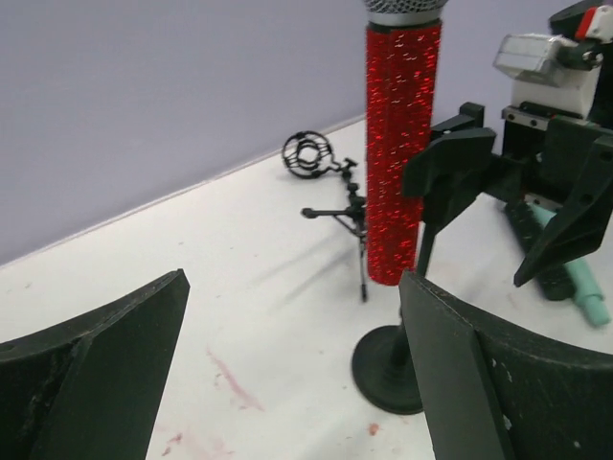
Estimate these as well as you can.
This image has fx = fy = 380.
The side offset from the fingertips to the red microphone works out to 0.053 meters to the right.
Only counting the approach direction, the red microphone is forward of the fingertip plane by 0.112 meters.
